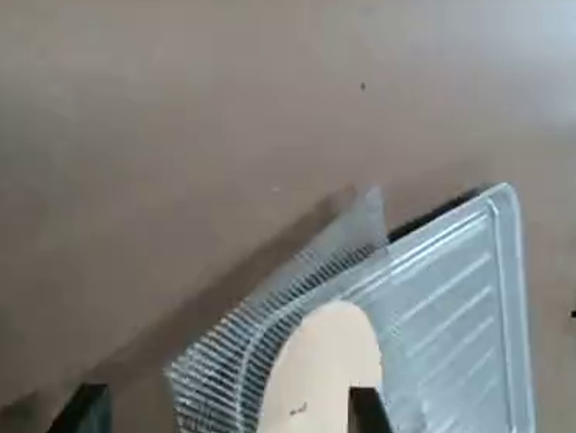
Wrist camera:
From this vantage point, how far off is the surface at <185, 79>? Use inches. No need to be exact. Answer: about 8 in
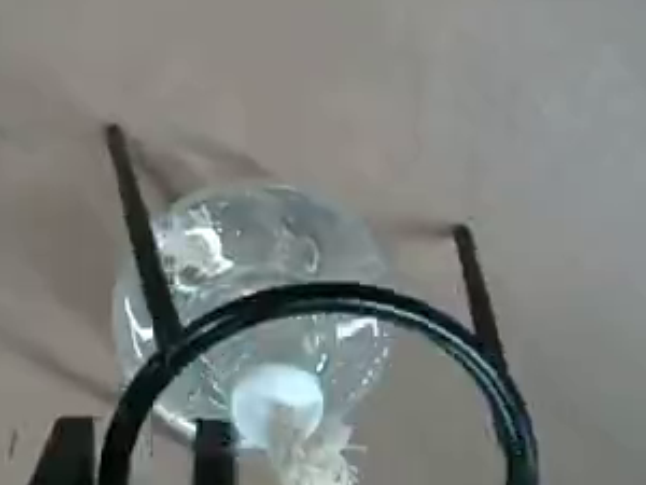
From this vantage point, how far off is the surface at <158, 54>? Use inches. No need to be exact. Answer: about 10 in
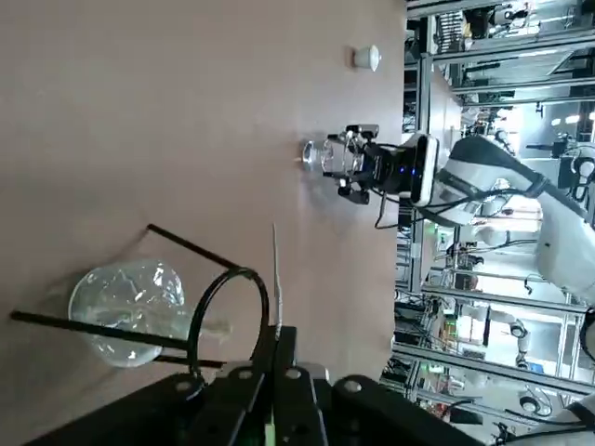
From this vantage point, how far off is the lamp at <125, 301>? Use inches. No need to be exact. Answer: about 10 in
